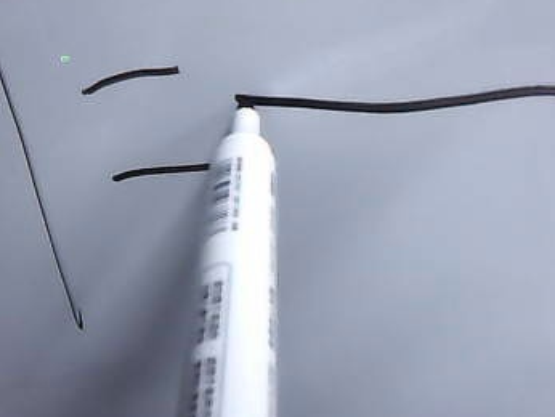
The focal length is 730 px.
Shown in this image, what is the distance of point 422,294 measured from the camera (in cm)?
19.8

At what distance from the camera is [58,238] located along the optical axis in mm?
242

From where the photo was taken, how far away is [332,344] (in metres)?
0.221

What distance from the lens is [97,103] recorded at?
0.205 meters

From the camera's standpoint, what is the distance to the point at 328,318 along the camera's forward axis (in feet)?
0.709

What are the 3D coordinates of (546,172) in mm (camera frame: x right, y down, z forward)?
(61, -8, 166)

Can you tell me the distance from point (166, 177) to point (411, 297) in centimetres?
7.7

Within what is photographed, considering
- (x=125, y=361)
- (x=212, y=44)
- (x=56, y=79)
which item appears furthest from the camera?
(x=125, y=361)

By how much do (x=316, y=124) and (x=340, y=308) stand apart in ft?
0.195

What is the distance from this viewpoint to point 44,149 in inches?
8.75

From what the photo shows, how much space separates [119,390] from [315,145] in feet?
0.468

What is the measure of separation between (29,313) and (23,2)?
0.401 feet

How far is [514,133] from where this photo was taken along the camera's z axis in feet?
0.538

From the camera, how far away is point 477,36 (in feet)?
0.509

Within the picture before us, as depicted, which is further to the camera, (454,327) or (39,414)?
(39,414)

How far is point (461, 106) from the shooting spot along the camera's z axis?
16.5 centimetres

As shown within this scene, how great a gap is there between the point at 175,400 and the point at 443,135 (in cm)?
15.0

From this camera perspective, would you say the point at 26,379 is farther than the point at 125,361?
Yes

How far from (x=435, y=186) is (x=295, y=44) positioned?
1.91 inches

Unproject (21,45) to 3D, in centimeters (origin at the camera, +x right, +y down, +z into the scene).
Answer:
(-7.1, -4.5, 20.3)

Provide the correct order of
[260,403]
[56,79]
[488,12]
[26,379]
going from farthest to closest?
[26,379], [56,79], [488,12], [260,403]

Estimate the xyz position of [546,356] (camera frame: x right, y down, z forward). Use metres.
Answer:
(0.072, 0.040, 0.194)

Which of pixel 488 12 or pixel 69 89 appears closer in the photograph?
pixel 488 12
